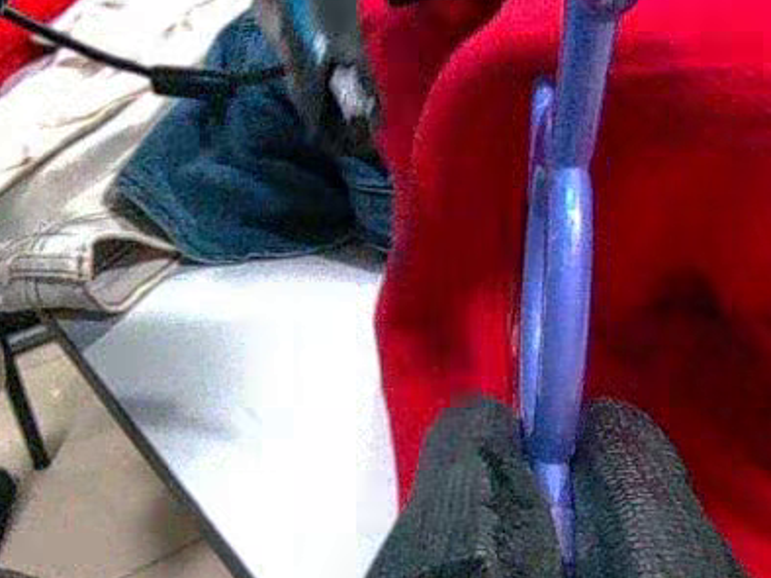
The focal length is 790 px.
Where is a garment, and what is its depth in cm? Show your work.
Pixel: (227, 175)
Endpoints: (242, 88), (258, 257)
Span in pixels = sqrt((258 - 242)^2 + (257 - 88)^2) = 170 px
Actual span ≈ 8.9 cm
Depth = focal length * actual span / span in pixels = 790 * 8.9 / 170 = 41.4 cm
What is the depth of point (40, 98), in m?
0.47
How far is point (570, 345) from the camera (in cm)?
8.2
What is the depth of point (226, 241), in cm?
42.8
